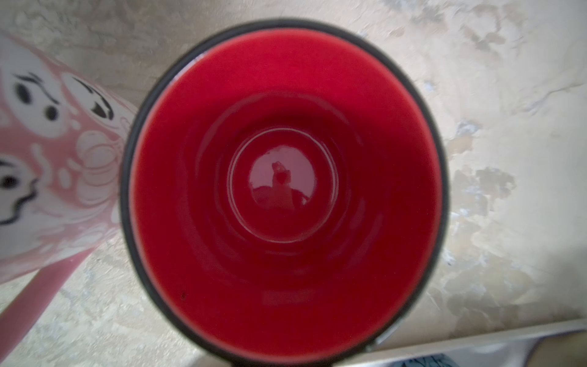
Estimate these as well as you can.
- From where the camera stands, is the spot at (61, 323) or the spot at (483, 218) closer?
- the spot at (61, 323)
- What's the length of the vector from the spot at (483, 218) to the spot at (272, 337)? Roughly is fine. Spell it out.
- twenty-one centimetres
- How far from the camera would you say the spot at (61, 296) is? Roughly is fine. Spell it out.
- fifteen centimetres
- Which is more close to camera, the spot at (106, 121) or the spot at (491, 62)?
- the spot at (106, 121)
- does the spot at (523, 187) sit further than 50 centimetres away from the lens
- nope
